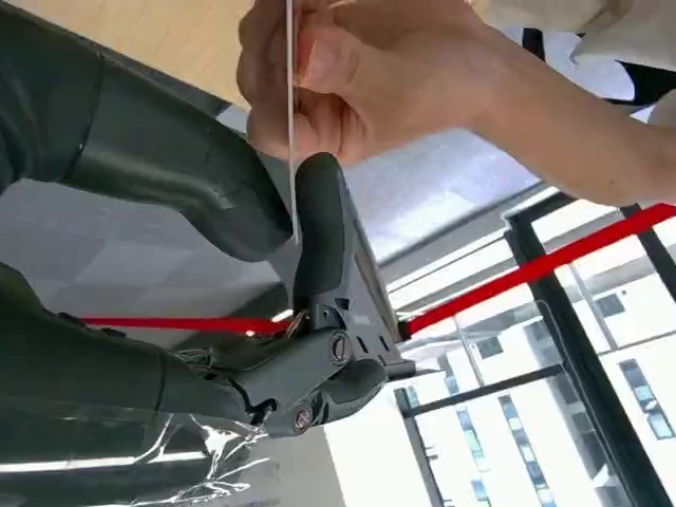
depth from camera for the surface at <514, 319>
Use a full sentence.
The depth of the surface at <514, 319> is 357 centimetres.
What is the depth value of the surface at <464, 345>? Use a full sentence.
Seen from the camera, the surface at <464, 345> lies at a depth of 371 centimetres.
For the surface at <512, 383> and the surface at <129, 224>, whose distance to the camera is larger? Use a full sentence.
Between the surface at <512, 383> and the surface at <129, 224>, the more distant from the lens is the surface at <512, 383>.
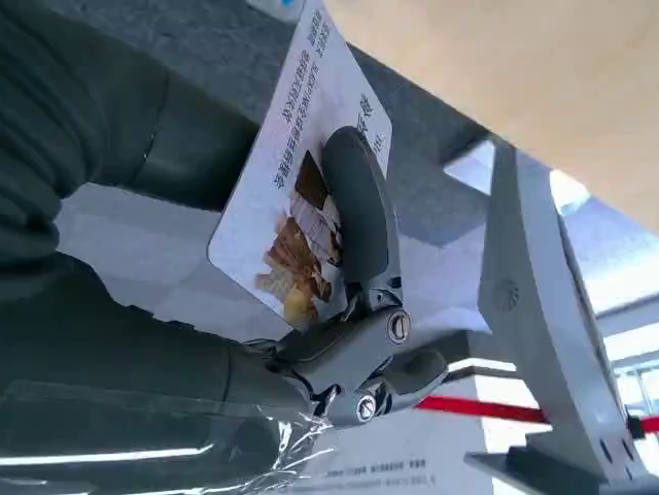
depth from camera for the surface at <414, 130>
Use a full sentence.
The depth of the surface at <414, 130> is 136 centimetres.
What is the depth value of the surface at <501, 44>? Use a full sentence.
Seen from the camera, the surface at <501, 44> lies at a depth of 23 centimetres.
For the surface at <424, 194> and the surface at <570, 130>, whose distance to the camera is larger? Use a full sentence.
Between the surface at <424, 194> and the surface at <570, 130>, the more distant from the lens is the surface at <424, 194>.
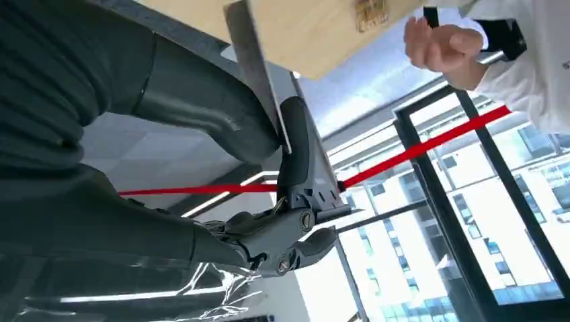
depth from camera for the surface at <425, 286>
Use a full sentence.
The depth of the surface at <425, 286> is 323 centimetres.
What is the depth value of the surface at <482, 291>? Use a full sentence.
Seen from the camera, the surface at <482, 291> lies at a depth of 264 centimetres.
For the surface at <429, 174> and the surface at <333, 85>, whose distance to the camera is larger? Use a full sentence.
Between the surface at <429, 174> and the surface at <333, 85>, the more distant from the lens is the surface at <429, 174>.
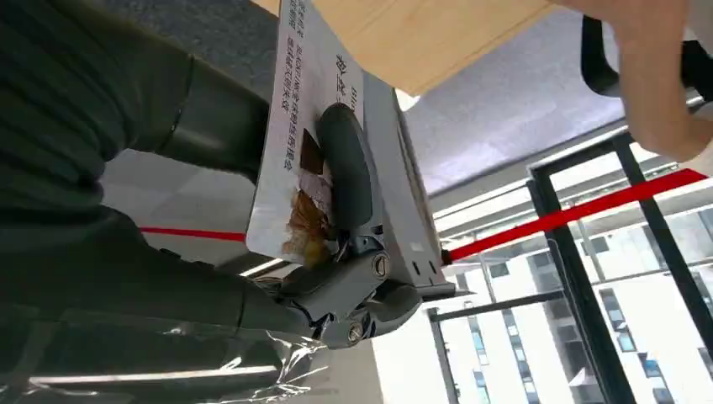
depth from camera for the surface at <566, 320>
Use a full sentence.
The depth of the surface at <566, 320> is 302 centimetres.
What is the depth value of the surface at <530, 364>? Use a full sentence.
Seen from the camera, the surface at <530, 364> lies at a depth of 313 centimetres.
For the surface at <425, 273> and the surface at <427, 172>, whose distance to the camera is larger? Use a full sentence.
Between the surface at <425, 273> and the surface at <427, 172>, the more distant from the lens is the surface at <427, 172>.
